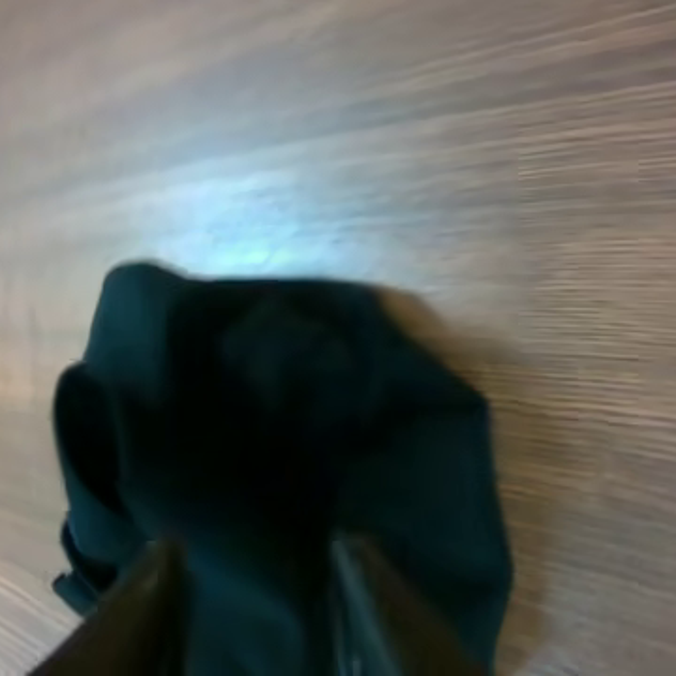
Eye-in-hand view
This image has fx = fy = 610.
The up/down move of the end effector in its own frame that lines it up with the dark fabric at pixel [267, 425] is 7.3 centimetres down.
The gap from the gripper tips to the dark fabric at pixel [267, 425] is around 16.8 centimetres.
